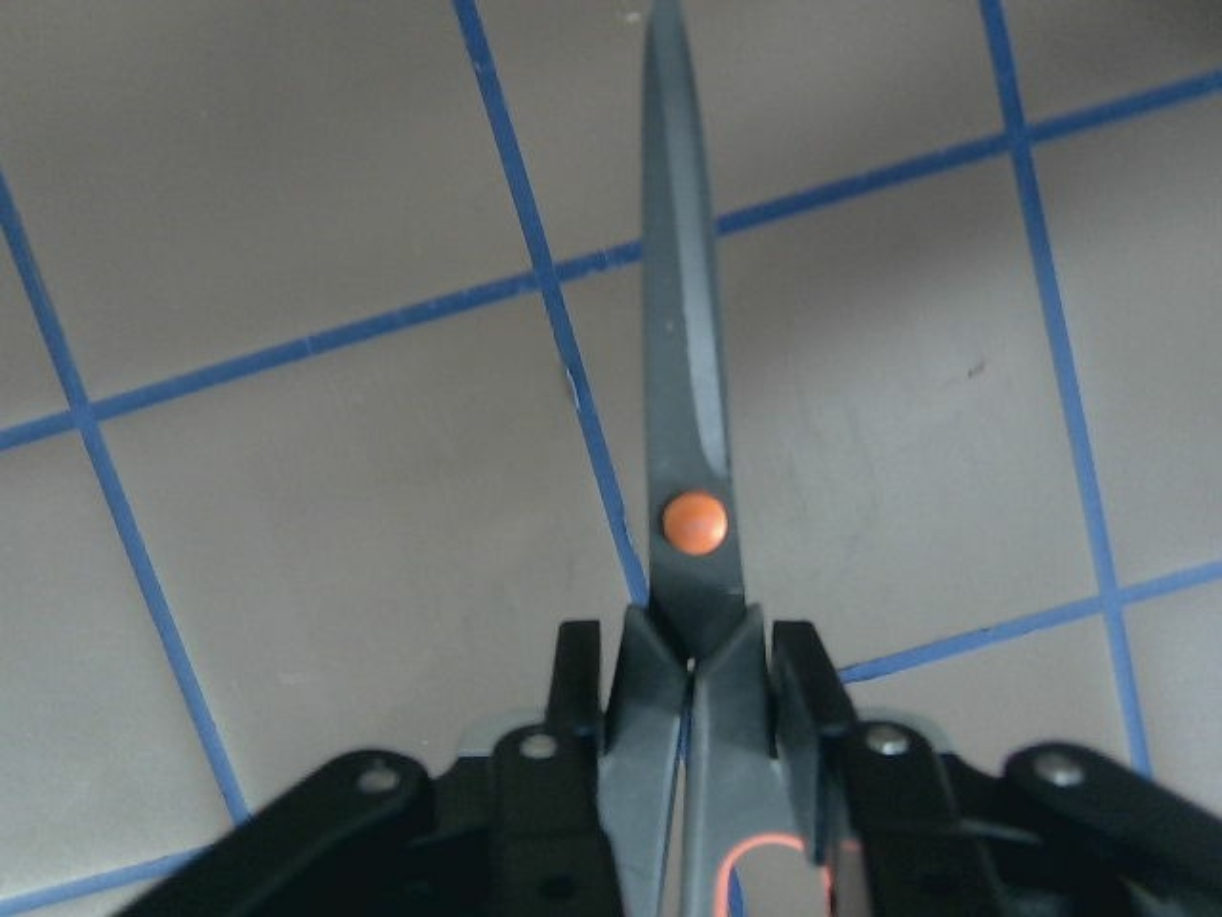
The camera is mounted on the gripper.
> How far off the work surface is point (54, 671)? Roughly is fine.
Point (54, 671) is 0cm above the work surface.
